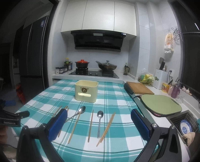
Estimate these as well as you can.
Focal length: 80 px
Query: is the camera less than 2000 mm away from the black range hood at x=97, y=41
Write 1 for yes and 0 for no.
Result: 1
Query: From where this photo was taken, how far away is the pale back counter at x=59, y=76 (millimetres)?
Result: 979 mm
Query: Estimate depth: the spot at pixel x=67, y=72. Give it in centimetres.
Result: 126.1 cm
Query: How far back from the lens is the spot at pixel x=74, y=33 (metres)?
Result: 0.965 m
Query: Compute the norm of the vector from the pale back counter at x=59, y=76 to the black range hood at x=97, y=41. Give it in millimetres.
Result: 849 mm
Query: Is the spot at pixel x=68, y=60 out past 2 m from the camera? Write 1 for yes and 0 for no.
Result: 0
